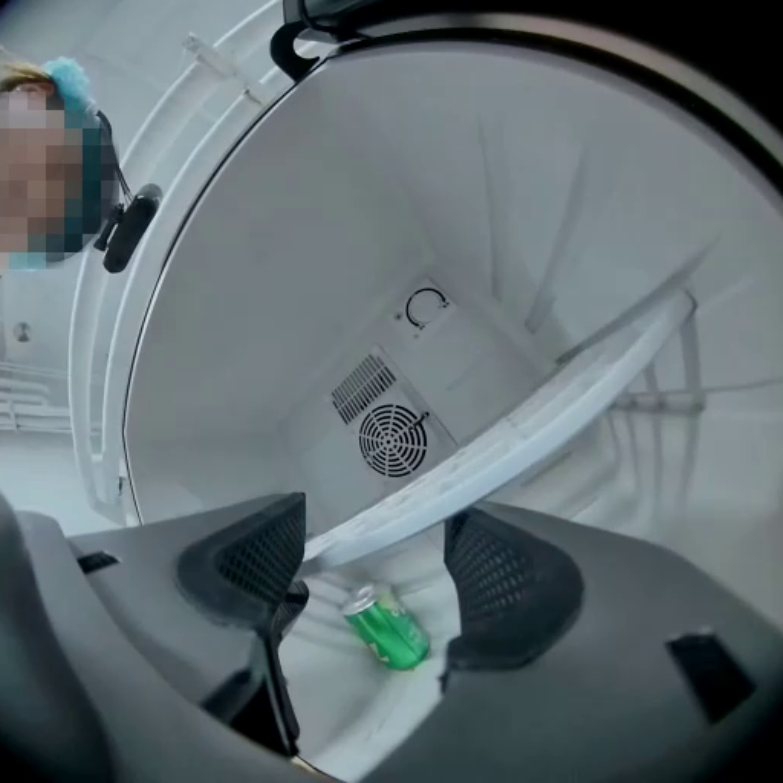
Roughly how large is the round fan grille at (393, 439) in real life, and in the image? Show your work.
Physical span ≈ 8.3 cm
Opposite edges: (393, 404), (393, 477)
Span in pixels = 477 − 404 = 73 px
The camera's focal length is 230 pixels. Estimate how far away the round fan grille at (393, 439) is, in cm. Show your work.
Depth = focal length × physical span ÷ span in pixels = 230 × 8.3 ÷ 73 = 26.2 cm
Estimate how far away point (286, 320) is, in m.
0.209
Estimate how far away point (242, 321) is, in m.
0.182
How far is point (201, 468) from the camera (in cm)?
23.1
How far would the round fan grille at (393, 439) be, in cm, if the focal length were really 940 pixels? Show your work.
Depth = focal length × physical span ÷ span in pixels = 940 × 8.3 ÷ 73 = 106.9 cm
